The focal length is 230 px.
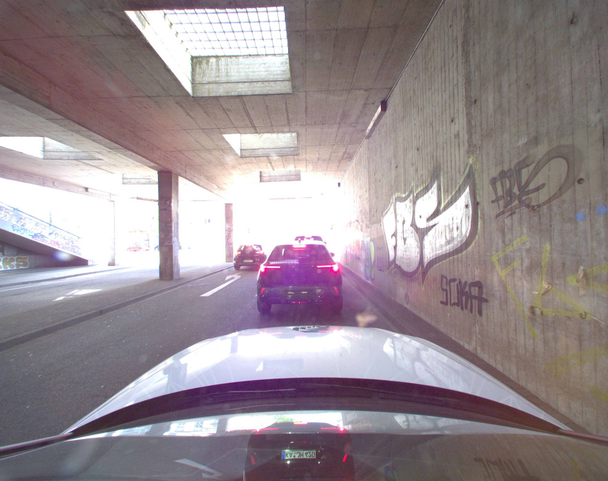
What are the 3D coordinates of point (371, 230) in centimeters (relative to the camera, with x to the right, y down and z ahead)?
(201, -25, 719)

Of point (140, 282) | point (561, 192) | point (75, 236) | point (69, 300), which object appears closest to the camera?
point (561, 192)

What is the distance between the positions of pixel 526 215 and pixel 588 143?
67 cm

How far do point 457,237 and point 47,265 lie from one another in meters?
22.3

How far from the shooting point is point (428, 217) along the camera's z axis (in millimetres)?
3782

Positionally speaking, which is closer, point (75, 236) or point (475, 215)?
point (475, 215)

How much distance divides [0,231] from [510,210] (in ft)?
65.0

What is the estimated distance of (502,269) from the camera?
2.41 meters

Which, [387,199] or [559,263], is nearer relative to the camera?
[559,263]

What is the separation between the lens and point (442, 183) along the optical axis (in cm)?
342

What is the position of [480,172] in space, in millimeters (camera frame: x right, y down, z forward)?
(2016, -769, 2655)

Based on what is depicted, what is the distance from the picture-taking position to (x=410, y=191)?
14.7 ft

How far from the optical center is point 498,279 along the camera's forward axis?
246 cm

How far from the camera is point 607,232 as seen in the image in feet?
5.13

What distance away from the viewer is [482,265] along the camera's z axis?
266 cm

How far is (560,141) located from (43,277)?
17.8 metres

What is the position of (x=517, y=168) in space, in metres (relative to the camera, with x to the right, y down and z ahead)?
(2.03, -0.68, 2.20)

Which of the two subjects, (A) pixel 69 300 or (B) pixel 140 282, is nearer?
(A) pixel 69 300

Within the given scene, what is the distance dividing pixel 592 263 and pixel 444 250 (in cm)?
176

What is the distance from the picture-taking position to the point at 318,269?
4.38 m

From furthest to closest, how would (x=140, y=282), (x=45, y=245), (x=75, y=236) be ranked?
(x=75, y=236) → (x=45, y=245) → (x=140, y=282)

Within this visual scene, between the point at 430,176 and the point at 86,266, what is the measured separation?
2073 cm

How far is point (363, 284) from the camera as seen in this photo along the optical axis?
283 inches
